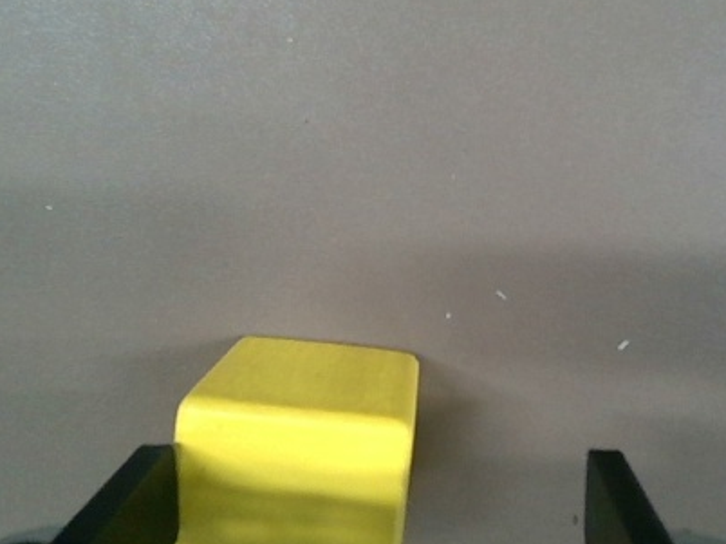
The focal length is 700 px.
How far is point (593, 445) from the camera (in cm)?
19.6
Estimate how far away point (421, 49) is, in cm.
18.2
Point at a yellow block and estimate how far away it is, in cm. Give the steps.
Pixel: (295, 431)
Edges: (180, 472), (405, 494)
Size in the image = sqrt((405 - 180)^2 + (494 - 472)^2) = 226 px
Physical size ≈ 4.7 cm
Depth = focal length * physical size / size in the image = 700 * 4.7 / 226 = 14.6 cm
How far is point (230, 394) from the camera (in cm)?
15.1
